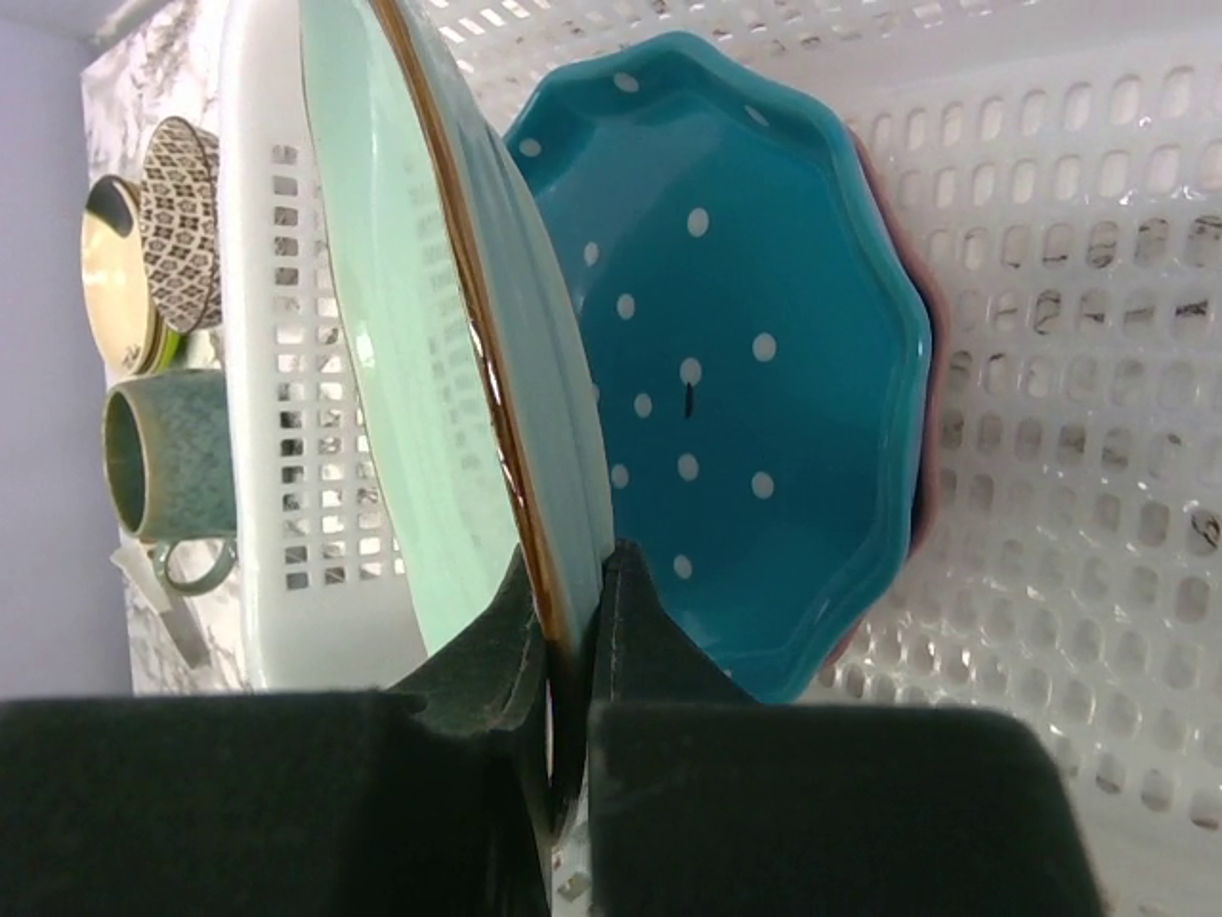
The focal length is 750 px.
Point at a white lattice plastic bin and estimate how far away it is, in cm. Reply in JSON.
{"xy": [1041, 134], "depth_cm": 18.0}
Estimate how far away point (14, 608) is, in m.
0.763
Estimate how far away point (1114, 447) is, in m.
0.177
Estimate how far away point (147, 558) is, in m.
0.701
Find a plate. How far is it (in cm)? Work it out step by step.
Position in the image: (753, 316)
Opposite edges: (663, 37), (834, 642)
Size in pixels = √((834 − 663)² + (642 − 37)²) = 629 px
Real size ≈ 15.7 cm
Depth = focal length × real size ÷ size in pixels = 750 × 15.7 ÷ 629 = 18.7 cm
